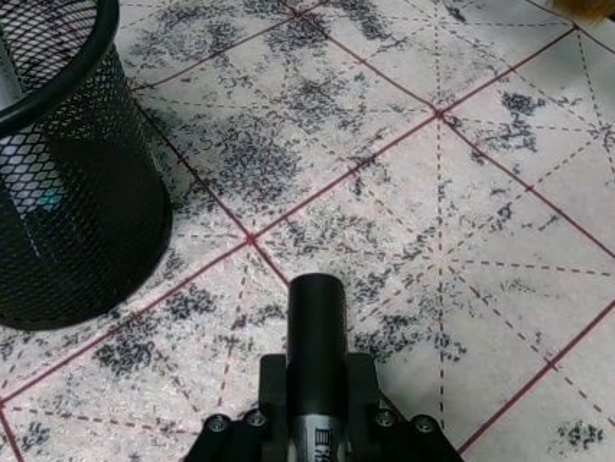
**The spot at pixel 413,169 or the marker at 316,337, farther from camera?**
The spot at pixel 413,169

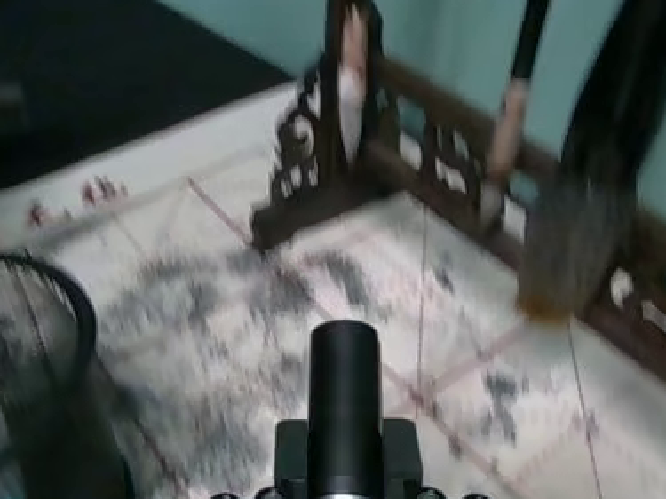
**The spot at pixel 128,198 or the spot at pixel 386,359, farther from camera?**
The spot at pixel 128,198

